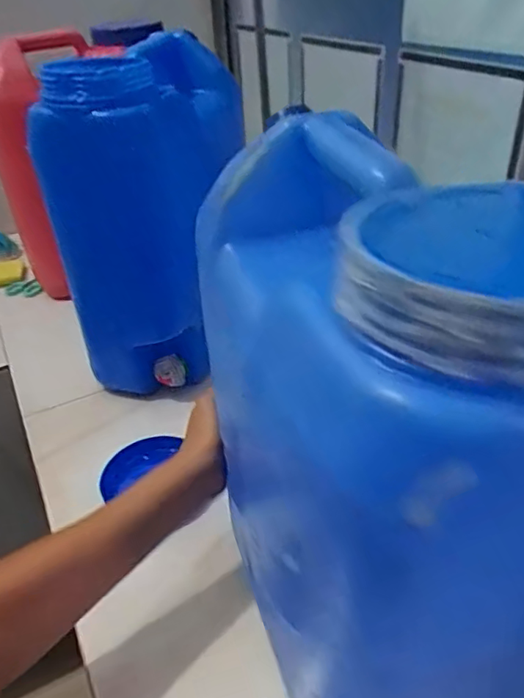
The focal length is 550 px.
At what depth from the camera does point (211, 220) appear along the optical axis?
39.0cm

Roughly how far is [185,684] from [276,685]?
0.08 m

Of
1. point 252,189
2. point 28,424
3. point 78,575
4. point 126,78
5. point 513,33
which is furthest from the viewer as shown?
point 28,424

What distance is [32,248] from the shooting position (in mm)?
1185

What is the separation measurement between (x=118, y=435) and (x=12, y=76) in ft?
1.77

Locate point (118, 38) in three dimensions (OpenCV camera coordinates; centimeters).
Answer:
(-21.4, -46.3, 82.5)

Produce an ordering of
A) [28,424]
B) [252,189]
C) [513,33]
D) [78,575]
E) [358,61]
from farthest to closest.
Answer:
[358,61]
[28,424]
[513,33]
[78,575]
[252,189]

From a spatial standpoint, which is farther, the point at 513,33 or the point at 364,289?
the point at 513,33

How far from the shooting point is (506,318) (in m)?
0.17

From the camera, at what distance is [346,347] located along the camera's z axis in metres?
0.22

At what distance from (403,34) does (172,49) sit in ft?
1.19

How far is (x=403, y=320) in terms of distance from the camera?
19.0cm

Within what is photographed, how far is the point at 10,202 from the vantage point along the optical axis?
110.8cm

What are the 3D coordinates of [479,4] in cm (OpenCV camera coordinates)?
(28.4, -45.1, 72.4)

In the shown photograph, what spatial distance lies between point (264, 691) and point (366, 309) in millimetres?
387

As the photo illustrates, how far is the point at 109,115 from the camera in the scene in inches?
22.21

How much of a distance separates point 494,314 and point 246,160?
9.54 inches

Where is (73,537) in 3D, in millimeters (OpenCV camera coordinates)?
(-143, 143, 420)

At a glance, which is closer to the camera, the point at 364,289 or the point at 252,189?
the point at 364,289

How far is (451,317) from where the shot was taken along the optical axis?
0.18 meters

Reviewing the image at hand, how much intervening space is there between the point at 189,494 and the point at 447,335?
13.68 inches

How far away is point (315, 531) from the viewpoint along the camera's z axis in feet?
0.96
